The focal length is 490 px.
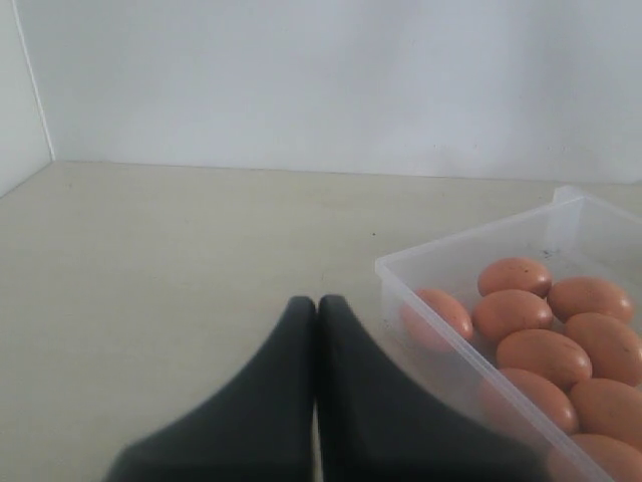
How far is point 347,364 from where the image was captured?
8.4cm

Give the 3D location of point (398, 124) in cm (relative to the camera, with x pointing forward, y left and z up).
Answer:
(66.3, -10.7, 12.7)

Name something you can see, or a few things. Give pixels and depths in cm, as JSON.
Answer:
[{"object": "bare table", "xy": [181, 252], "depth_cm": 52.3}]

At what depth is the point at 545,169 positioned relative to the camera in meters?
0.673

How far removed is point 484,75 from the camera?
618 mm

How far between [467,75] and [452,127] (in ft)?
0.225

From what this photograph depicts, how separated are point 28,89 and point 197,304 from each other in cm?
45.1

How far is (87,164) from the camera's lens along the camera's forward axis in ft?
2.427

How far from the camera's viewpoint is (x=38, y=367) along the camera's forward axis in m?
0.384

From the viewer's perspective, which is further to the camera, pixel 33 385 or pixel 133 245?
pixel 133 245

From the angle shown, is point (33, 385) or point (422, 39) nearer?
point (33, 385)

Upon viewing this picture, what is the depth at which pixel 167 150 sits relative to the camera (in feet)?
2.377

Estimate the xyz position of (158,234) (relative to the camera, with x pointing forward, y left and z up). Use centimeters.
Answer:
(55.6, 18.0, -1.8)

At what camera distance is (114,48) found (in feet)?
2.147

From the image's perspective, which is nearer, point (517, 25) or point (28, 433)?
point (28, 433)

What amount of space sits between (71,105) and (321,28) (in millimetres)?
373

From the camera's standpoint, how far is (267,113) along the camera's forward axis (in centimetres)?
67.7

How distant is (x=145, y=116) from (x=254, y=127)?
156mm
